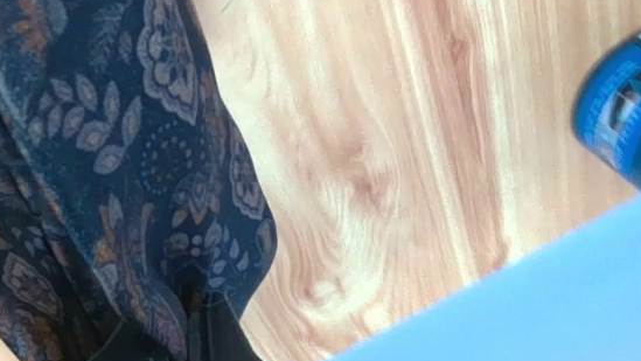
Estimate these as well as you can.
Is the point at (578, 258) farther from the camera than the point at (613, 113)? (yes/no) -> yes
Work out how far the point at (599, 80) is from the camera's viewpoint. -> 35.8 cm
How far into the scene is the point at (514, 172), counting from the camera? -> 38.2 cm
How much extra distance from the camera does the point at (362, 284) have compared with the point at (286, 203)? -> 5.1 cm
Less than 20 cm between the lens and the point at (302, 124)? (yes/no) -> no
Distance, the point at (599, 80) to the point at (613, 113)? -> 1.8 cm
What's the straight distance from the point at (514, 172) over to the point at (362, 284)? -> 9.0 cm
